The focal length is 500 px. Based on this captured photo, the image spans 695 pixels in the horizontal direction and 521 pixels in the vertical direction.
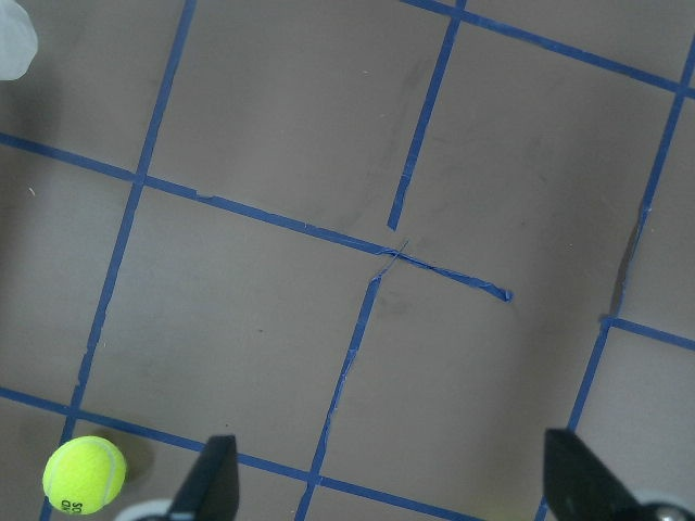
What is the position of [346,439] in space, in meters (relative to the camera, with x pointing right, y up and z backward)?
(-0.002, -0.177, -0.504)

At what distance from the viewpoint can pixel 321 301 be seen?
49.3 cm

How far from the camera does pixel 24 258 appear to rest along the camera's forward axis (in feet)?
1.57

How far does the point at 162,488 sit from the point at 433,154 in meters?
0.42

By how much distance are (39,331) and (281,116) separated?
1.021 ft

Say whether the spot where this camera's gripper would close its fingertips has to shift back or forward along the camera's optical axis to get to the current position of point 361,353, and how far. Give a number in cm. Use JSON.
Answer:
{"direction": "forward", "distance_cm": 33.7}

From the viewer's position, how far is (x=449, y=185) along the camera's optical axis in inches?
19.27

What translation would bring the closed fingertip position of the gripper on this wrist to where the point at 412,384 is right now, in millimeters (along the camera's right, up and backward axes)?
(51, -64, -342)

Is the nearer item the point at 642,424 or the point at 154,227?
the point at 154,227

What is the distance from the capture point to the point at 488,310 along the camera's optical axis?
0.50 m

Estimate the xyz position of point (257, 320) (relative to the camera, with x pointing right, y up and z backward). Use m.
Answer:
(-0.089, -0.057, -0.491)

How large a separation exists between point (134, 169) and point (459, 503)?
1.512 ft

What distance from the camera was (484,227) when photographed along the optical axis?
49.4 cm

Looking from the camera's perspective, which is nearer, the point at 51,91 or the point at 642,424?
the point at 51,91

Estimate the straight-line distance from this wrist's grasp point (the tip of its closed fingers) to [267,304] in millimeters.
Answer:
343

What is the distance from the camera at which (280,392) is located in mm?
498

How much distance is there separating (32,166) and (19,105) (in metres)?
0.06

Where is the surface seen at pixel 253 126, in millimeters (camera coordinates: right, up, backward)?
(-90, 129, -478)

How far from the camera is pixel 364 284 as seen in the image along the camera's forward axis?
493mm

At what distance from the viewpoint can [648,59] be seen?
488 mm

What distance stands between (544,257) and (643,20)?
0.25 meters

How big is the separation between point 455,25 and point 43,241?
1.450ft

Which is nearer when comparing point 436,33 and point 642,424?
point 436,33

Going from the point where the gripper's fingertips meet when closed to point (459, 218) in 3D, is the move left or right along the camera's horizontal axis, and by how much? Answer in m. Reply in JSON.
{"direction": "right", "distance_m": 0.096}

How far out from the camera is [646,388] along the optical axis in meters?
0.51
